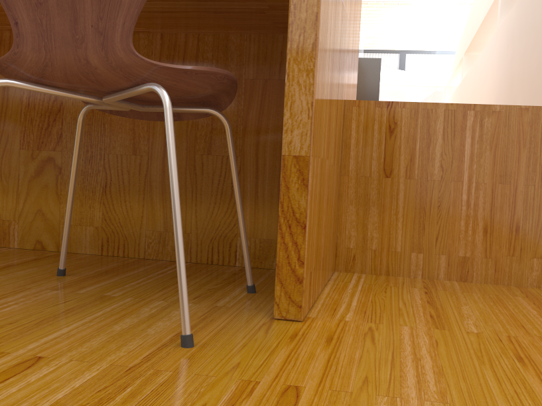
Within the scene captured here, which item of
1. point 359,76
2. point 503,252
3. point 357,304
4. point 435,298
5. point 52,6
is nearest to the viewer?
point 52,6

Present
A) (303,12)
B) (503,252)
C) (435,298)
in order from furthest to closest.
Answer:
(503,252)
(435,298)
(303,12)

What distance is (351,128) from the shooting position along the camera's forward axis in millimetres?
1398

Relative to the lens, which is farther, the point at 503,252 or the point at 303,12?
the point at 503,252

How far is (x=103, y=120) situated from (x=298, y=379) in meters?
1.01

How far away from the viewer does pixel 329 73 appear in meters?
1.08

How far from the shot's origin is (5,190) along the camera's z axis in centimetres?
156

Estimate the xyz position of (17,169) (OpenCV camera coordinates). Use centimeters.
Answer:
(-65, -9, 155)

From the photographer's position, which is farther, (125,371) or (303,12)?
(303,12)

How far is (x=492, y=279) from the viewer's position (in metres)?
1.35

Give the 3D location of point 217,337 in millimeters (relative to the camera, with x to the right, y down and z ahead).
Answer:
(-76, 193, 847)

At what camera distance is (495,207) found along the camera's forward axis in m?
1.34

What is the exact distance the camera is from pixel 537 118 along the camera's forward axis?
131 centimetres

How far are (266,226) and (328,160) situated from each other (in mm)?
321

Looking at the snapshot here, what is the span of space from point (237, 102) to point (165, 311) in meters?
0.61

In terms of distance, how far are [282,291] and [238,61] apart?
0.67m

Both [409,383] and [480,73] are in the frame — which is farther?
[480,73]

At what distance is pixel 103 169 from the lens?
1496 mm

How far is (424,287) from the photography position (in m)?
1.27

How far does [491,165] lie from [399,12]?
25.0ft

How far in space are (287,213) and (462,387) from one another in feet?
1.25

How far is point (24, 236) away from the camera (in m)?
1.55

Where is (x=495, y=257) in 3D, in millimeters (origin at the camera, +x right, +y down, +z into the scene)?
(521, 126, 1343)
